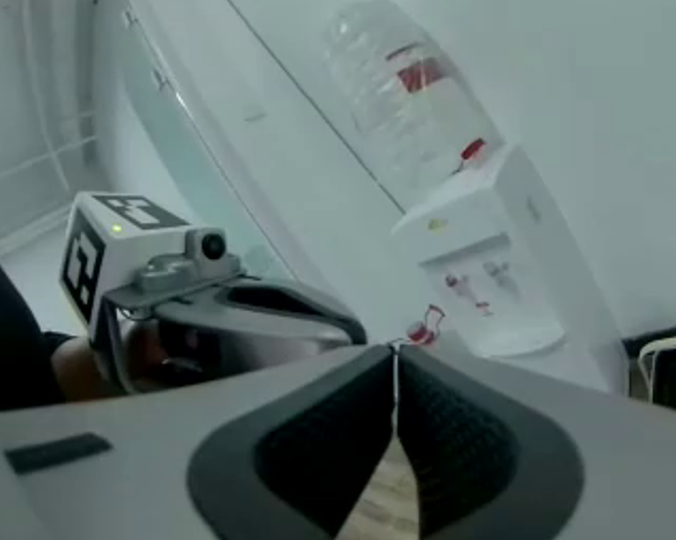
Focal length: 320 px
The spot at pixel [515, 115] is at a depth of 0.642 m.
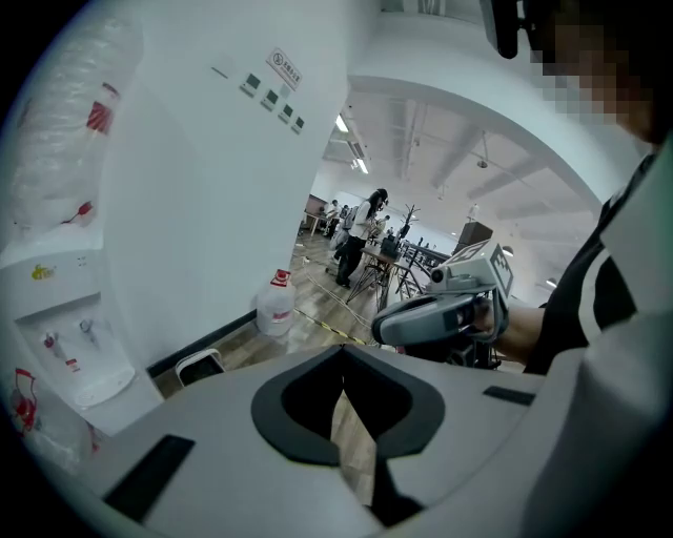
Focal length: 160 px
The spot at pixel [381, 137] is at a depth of 3.182 m.
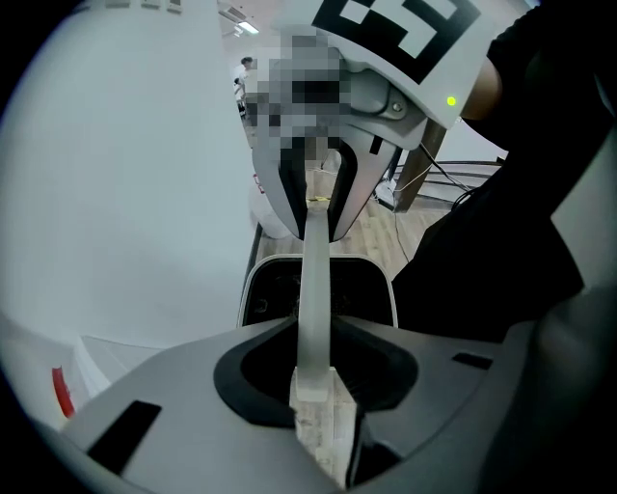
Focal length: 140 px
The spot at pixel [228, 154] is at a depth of 0.674 m.
